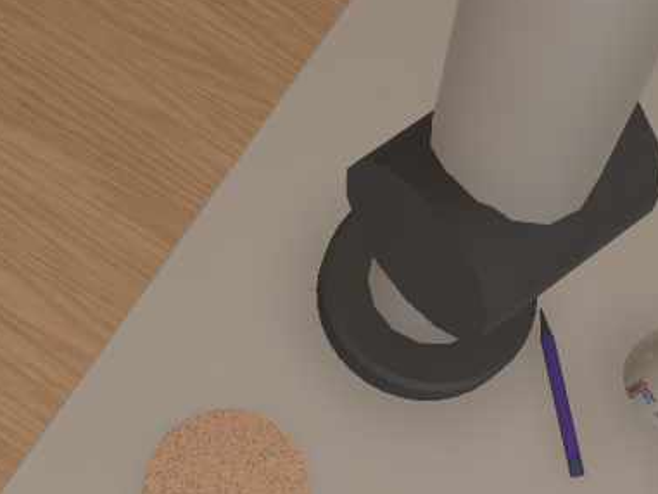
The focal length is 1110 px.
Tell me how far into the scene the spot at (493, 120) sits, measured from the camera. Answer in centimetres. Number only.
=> 42.5
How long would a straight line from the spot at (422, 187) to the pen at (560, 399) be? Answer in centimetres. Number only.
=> 26.1
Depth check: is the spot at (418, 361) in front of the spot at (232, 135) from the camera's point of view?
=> yes
